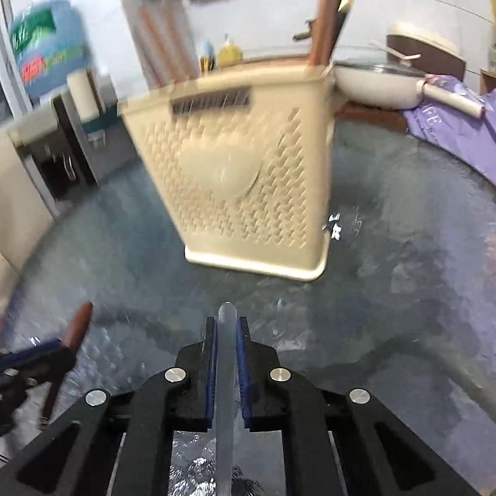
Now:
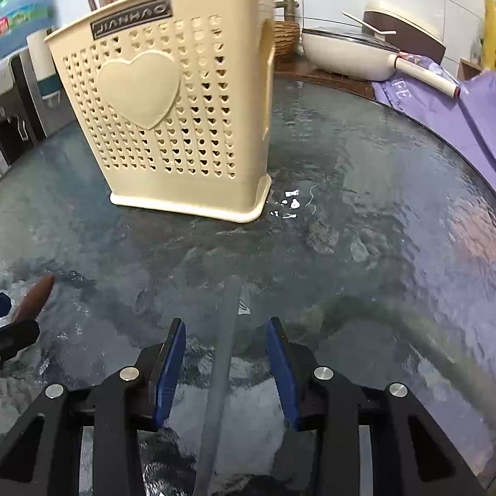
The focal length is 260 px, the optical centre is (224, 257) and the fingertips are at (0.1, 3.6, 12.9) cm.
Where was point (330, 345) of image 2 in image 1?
[378, 379]
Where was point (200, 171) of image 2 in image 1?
[274, 238]
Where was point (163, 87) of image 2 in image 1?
[244, 168]
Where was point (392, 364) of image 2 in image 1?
[430, 392]
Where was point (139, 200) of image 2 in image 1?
[213, 257]
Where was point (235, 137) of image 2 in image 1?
[308, 212]
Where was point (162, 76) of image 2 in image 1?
[243, 159]
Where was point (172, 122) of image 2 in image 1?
[251, 198]
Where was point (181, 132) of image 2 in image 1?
[258, 206]
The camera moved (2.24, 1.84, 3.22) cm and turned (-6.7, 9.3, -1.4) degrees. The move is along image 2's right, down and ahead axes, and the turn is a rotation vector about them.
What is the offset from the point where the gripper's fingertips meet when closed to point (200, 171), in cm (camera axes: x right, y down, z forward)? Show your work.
In image 1: (274, 238)
Lens distortion: too large to triangulate
Depth by eye ≈ 16.0 cm
Right of the camera ≈ -1.6 cm
Down from the camera ≈ -5.5 cm
Offset = (right, down, depth) - fingertips = (-1.6, -5.5, 16.0) - (0.1, 3.6, 12.9) = (-1.7, -9.1, 3.1) cm
Would the fingertips close on that exact spot? no
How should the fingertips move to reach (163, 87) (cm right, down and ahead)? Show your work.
In image 1: (244, 168)
Lens distortion: too large to triangulate
Depth by eye ≈ 11.5 cm
Right of the camera ≈ -3.3 cm
Down from the camera ≈ -9.2 cm
Offset = (right, down, depth) - fingertips = (-3.3, -9.2, 11.5) - (0.1, 3.6, 12.9) = (-3.4, -12.8, -1.4) cm
Would the fingertips close on that exact spot? no
